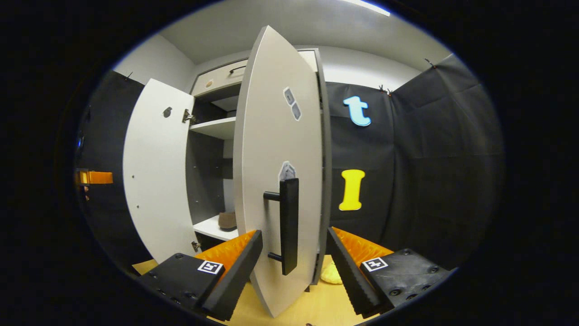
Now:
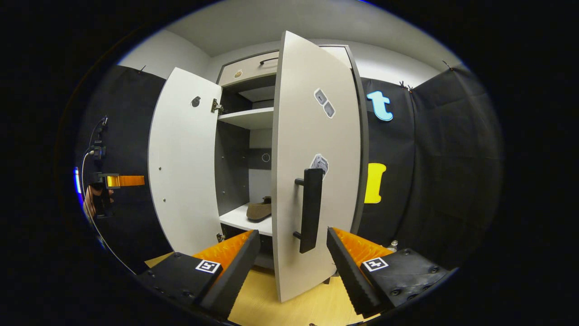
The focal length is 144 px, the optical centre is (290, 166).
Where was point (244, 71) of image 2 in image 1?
[215, 81]
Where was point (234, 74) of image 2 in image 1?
[206, 84]
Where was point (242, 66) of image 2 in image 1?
[213, 75]
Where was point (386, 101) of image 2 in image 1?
[364, 106]
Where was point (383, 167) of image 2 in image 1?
[362, 173]
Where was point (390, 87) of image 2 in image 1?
[368, 91]
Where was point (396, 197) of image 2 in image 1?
[378, 203]
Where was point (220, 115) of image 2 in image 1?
[191, 125]
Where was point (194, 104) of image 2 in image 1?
[166, 114]
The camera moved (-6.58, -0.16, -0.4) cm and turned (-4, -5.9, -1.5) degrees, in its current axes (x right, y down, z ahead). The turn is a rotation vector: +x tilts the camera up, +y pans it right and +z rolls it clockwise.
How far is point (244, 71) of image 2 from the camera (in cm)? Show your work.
In image 1: (215, 81)
Lens distortion: too large to triangulate
Estimated depth ≈ 42.4 cm
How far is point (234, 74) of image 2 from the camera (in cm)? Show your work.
In image 1: (206, 84)
Lens distortion: too large to triangulate
Estimated depth ≈ 43.4 cm
